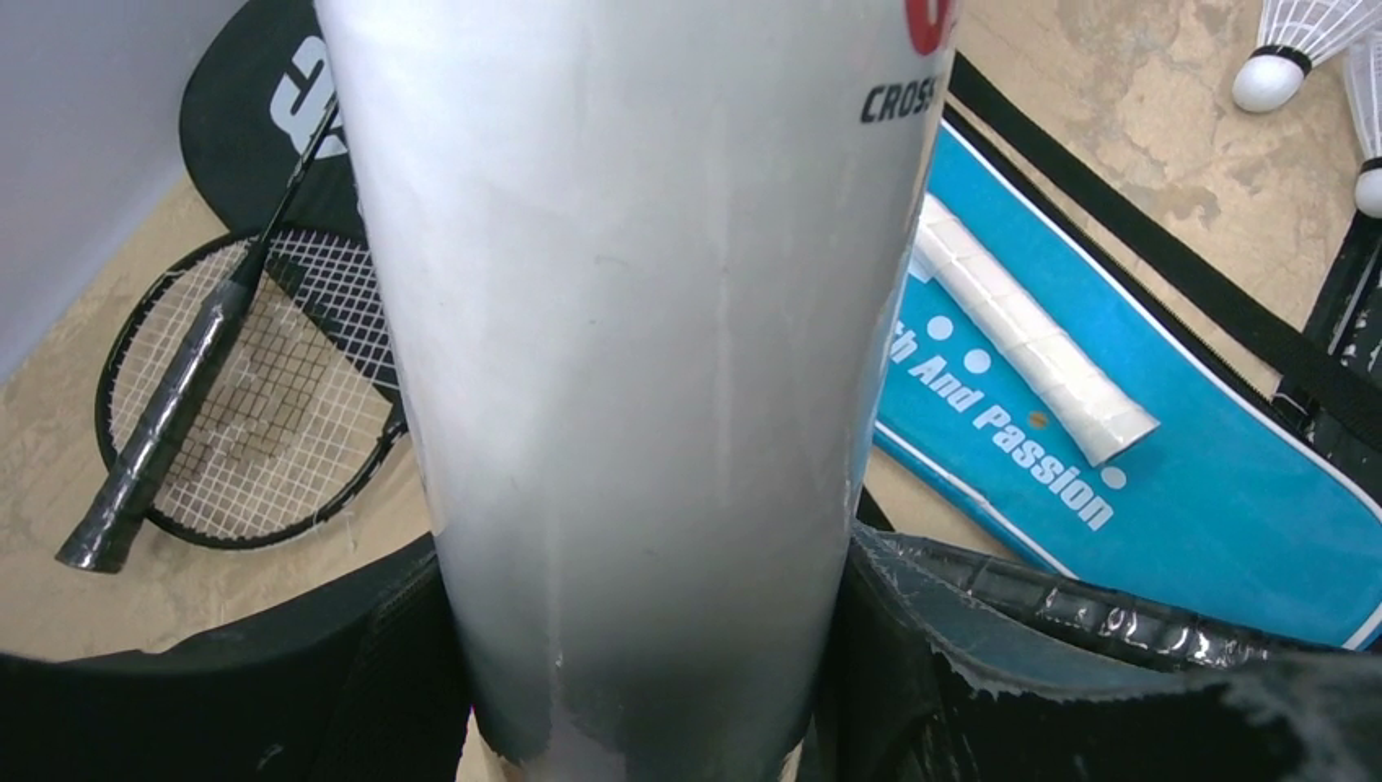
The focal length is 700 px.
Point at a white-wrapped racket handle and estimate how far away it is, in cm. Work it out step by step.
Position in the image: (1105, 422)
Opposite edges: (1000, 352), (1043, 310)
Span in the image = √((1043 − 1000)² + (352 − 310)²) = 60 px
True span ≈ 2.6 cm
Distance from the camera = focal length × true span / span in the image = 700 × 2.6 / 60 = 30.3 cm
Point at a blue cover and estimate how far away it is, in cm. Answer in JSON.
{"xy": [1216, 525], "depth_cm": 28.1}
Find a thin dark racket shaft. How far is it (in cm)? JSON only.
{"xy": [98, 544], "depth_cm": 36.8}
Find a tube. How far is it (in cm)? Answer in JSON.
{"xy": [641, 163], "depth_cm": 5.2}
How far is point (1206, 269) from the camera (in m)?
0.331
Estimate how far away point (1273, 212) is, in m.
0.334
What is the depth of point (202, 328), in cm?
40.8
